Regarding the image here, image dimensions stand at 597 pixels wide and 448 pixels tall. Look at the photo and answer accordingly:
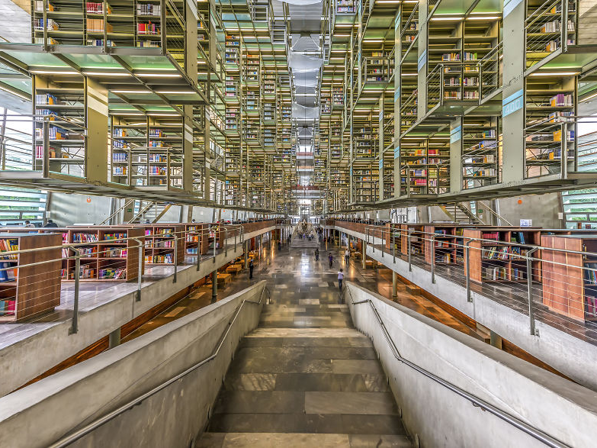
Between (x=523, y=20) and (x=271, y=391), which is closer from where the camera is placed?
(x=271, y=391)

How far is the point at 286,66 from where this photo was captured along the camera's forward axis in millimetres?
14846

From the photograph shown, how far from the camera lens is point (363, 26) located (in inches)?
346

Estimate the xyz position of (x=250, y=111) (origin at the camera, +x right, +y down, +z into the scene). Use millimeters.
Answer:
(-2525, -6002, 13395)

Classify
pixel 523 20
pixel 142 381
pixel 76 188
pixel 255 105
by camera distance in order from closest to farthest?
pixel 142 381
pixel 523 20
pixel 76 188
pixel 255 105

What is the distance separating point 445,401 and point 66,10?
856cm

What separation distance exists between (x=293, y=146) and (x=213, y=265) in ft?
57.9

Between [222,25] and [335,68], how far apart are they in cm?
658

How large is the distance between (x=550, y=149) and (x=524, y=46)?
2292 mm

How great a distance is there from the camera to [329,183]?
19.5 meters

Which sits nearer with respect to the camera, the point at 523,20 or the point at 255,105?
the point at 523,20

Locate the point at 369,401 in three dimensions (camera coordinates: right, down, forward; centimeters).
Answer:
(88, 219, 303)

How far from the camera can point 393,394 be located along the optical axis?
3186 millimetres

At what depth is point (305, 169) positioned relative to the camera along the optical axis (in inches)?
1513

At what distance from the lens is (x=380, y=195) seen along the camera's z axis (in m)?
9.65

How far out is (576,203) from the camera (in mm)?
8713

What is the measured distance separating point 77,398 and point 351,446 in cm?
234

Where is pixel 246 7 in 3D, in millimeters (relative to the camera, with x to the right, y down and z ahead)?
(-2181, -9266, 10709)

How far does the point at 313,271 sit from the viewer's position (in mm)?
12939

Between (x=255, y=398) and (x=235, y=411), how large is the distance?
25 cm

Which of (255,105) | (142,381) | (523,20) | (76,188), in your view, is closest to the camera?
(142,381)

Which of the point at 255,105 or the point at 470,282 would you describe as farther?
the point at 255,105

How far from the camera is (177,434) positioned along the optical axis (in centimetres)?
242
